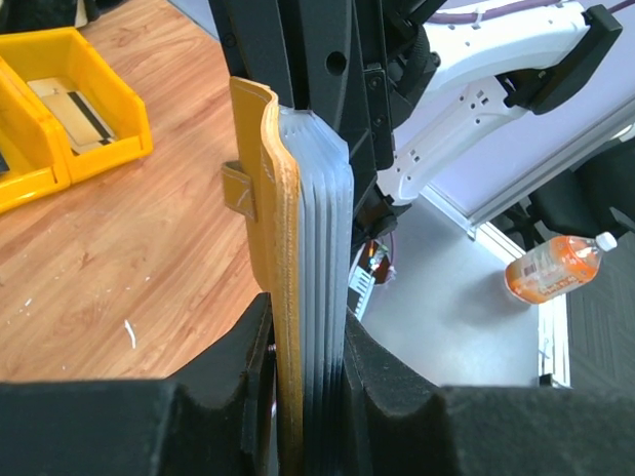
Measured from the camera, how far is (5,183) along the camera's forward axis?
45.0 centimetres

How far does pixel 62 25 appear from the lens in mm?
597

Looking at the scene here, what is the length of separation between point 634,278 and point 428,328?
358.1cm

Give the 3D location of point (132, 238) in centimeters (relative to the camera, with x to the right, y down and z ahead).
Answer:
(-22.9, 0.1, 54.2)

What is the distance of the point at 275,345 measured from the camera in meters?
0.103

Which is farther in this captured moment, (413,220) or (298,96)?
(413,220)

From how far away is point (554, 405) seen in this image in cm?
3.4

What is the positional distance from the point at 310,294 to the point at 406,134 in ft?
2.842

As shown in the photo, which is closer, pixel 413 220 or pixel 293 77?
pixel 293 77

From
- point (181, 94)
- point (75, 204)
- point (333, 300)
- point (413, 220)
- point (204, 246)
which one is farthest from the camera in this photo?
point (413, 220)

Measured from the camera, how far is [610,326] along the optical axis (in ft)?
9.472

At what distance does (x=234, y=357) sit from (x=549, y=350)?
0.953m

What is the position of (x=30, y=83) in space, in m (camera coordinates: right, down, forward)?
(-0.373, -0.200, 0.563)

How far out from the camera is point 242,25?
167mm

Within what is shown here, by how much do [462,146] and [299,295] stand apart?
0.506 m

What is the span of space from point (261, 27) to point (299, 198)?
0.113 meters

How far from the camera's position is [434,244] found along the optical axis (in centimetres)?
86.6

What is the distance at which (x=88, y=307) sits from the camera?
1.557 ft

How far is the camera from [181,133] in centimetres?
67.0

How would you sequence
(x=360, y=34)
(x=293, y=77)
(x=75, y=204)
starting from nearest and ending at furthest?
(x=293, y=77)
(x=360, y=34)
(x=75, y=204)

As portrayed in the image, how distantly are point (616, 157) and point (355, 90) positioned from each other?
9.063ft

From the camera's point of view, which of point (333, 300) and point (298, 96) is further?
point (298, 96)

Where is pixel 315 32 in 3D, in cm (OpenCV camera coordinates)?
(-0.1, -7.8, 16.9)
